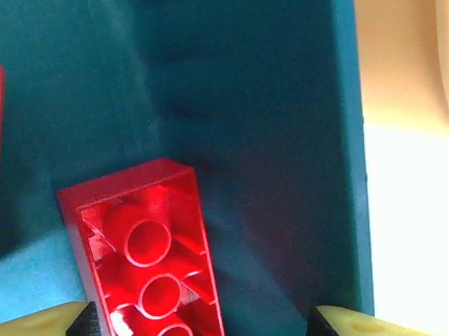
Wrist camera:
If a printed copy of the photo were rotated by 180 degrees once, where would the red lego seen at (x=147, y=280) be, left or right?
Answer:
right
If x were measured rightward from the left edge, which of the red lego seen at (x=147, y=280) and the image centre would have the higher x, the object or the centre?
Answer:
the centre
